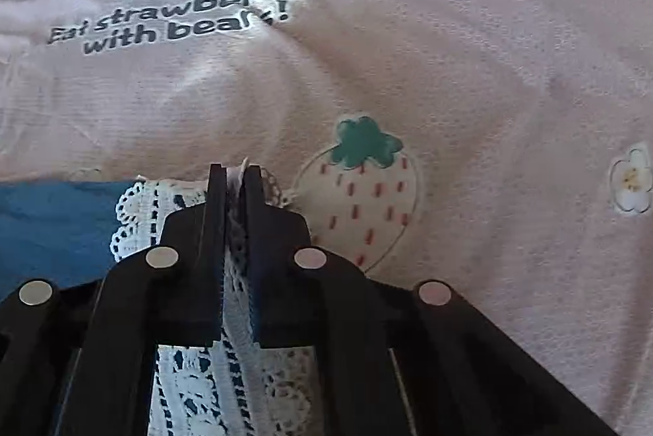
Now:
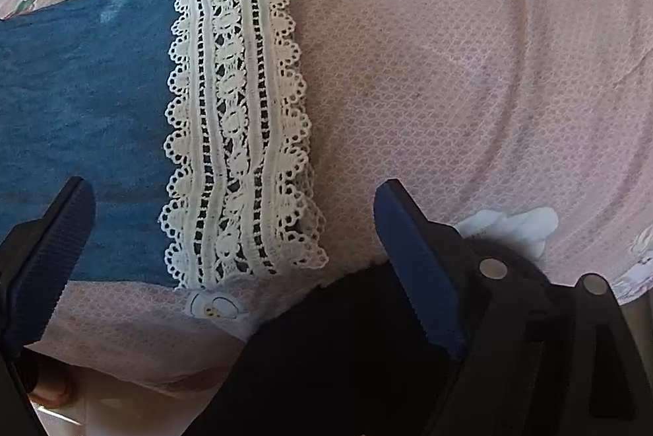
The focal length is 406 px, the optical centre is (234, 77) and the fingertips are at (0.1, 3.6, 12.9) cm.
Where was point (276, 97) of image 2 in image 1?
out of view
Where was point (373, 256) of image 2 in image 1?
out of view
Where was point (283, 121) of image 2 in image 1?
out of view
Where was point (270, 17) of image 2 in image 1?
[264, 398]
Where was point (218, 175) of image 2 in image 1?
out of view
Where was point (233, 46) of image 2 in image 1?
[212, 428]
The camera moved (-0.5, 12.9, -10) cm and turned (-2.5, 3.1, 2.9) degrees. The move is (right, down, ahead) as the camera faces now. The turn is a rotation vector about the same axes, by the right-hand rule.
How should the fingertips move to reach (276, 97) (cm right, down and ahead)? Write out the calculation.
Same point in image 1: out of view, so can't triangulate
Estimated depth ≈ 17.9 cm
Right of the camera = (x − centre x) × depth ÷ focal length = (276 − 234) × 17.9 ÷ 406 = 1.9 cm
Down from the camera = (y − centre y) × depth ÷ focal length = (97 − 77) × 17.9 ÷ 406 = 0.9 cm
Offset = (right, down, depth) − fingertips = (1.9, 0.9, 17.9) − (0.1, 3.6, 12.9) = (1.8, -2.7, 5.0) cm
Would the fingertips close on that exact spot? no
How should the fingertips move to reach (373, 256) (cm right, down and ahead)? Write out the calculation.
Same point in image 1: out of view, so can't triangulate
Estimated depth ≈ 15.5 cm
Right of the camera ≈ 6.0 cm
Down from the camera ≈ 7.7 cm
Offset = (right, down, depth) − fingertips = (6.0, 7.7, 15.5) − (0.1, 3.6, 12.9) = (5.9, 4.1, 2.6) cm
Would the fingertips close on that exact spot? no
